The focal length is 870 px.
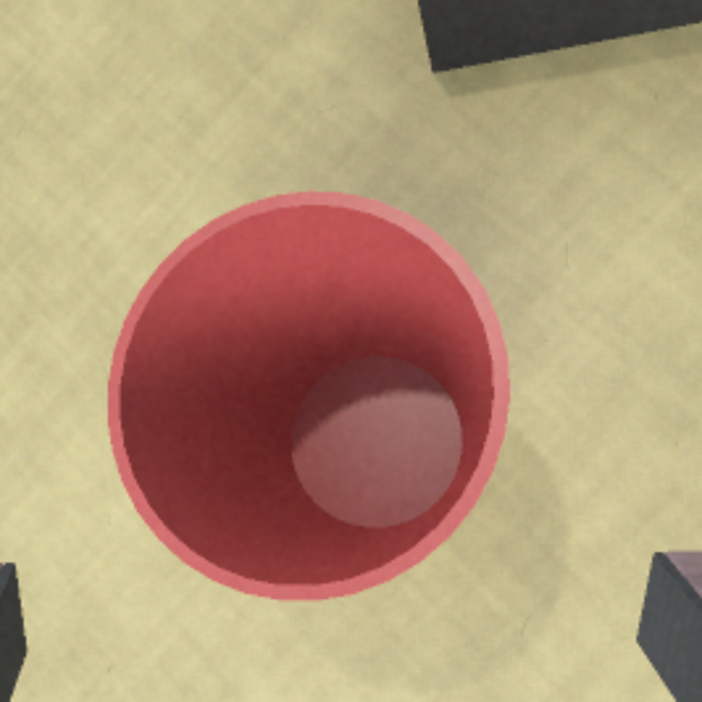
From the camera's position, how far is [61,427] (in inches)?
11.81

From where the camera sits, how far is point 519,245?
28.2cm

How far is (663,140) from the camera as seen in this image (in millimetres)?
281

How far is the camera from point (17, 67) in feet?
1.097

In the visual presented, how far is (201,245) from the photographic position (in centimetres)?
19.1

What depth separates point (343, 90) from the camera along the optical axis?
1.001 feet

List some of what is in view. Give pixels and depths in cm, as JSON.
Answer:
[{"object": "cup", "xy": [308, 395], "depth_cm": 28.1}]
